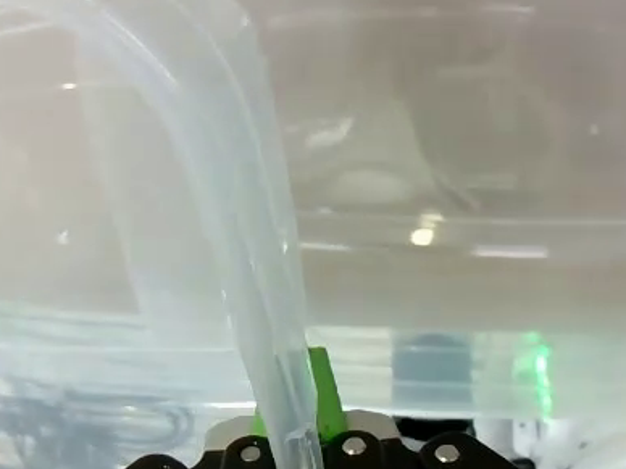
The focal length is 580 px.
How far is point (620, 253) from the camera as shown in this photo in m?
0.320

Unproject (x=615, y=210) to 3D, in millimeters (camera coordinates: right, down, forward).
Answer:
(174, -15, 306)

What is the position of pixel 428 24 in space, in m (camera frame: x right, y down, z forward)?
(0.056, -0.101, 0.267)

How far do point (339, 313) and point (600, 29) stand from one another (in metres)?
0.226

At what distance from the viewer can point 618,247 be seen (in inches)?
12.52

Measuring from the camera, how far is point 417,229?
0.330 m

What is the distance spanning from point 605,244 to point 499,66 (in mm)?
128

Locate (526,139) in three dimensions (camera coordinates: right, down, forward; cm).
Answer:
(11.2, -5.0, 29.2)

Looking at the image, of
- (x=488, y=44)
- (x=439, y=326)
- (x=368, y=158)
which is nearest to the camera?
(x=488, y=44)

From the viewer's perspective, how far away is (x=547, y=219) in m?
0.316

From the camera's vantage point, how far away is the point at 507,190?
0.310 m

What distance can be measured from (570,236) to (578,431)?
195 millimetres

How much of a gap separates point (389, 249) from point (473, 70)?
0.380 feet

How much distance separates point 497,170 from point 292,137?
111 millimetres

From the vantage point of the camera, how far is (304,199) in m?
0.328

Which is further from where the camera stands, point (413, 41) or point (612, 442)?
point (612, 442)

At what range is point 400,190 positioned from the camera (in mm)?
318

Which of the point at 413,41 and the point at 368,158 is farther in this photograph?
the point at 368,158

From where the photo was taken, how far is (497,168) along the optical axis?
30.3 cm

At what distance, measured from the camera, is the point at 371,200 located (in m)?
0.325

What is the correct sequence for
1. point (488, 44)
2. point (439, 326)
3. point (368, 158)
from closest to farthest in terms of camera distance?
point (488, 44) → point (368, 158) → point (439, 326)

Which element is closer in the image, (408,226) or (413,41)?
(413,41)

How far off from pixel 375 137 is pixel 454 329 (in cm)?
13.6
